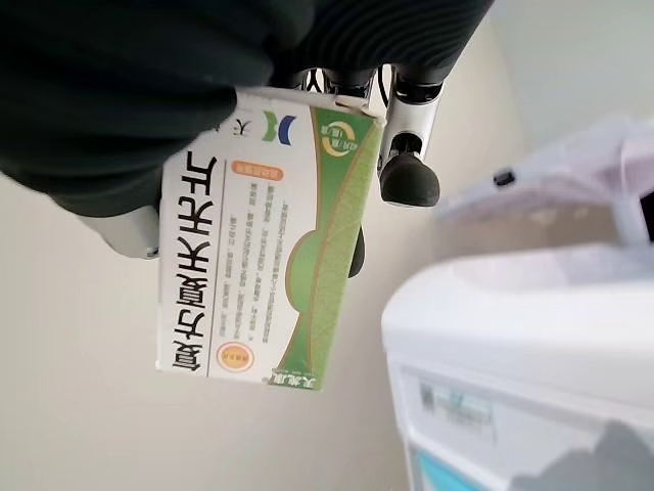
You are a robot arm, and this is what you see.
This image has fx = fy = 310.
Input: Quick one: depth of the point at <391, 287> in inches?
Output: 22.6 inches, roughly.
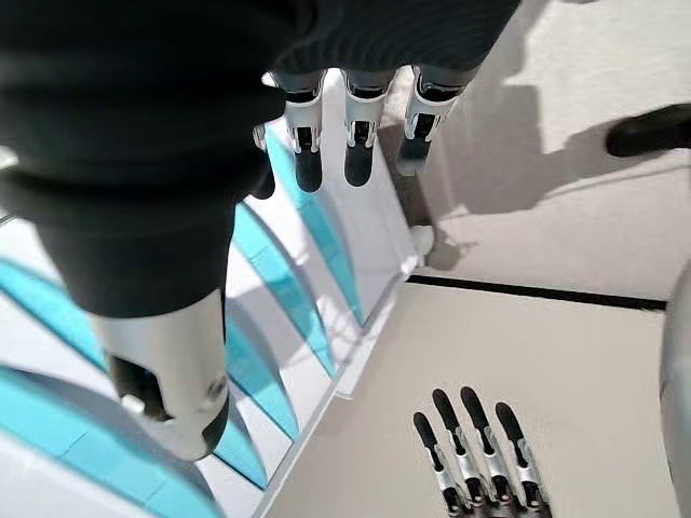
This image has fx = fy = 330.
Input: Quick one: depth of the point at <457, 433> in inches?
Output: 10.6 inches, roughly.
